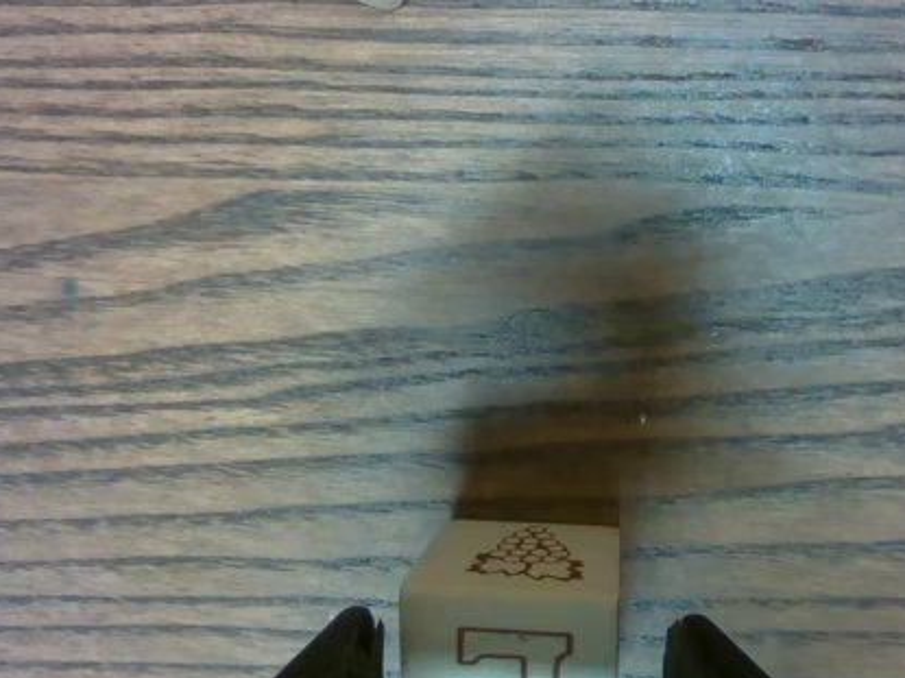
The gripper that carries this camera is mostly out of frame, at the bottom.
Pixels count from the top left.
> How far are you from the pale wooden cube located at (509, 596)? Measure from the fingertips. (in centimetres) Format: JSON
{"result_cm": 0.8}
